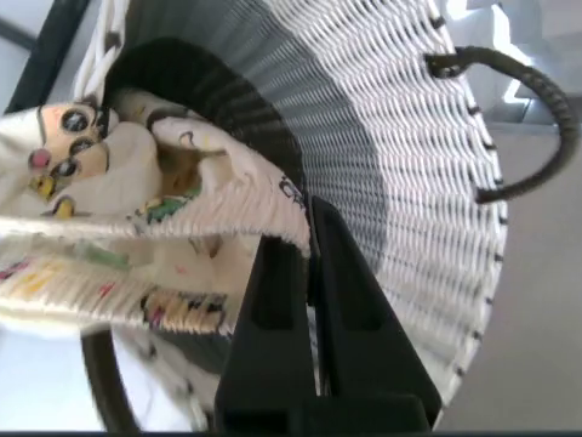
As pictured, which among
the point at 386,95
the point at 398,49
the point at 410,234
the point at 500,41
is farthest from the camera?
the point at 500,41

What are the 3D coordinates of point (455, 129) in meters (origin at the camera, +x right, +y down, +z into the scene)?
(0.137, -0.075, 0.337)

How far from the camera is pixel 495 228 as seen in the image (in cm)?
36.8

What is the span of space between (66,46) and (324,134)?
369mm

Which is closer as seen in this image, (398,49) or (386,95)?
(398,49)

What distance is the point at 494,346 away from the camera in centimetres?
90.6

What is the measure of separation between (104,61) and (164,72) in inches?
13.89

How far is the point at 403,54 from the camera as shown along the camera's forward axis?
316mm

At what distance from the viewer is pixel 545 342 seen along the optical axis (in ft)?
2.774

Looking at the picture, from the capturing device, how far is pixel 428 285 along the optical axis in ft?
1.425

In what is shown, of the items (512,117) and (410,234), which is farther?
(512,117)

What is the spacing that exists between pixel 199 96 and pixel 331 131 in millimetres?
203

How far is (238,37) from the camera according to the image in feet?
1.375

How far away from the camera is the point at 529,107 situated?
113.6 centimetres

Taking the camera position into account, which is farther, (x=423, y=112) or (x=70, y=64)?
(x=70, y=64)

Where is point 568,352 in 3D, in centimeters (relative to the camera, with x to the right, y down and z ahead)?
(55.6, 27.0, 81.5)

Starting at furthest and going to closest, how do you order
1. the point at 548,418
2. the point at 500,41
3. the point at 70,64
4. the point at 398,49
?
the point at 500,41 > the point at 548,418 > the point at 70,64 > the point at 398,49

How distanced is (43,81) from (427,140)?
48.5 cm

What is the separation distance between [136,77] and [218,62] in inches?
4.08

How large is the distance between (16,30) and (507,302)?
1.039 m

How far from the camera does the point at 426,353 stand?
1.386 ft

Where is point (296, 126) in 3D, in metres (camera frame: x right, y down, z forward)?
(0.006, -0.122, 0.525)

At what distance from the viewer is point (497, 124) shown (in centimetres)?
103.9
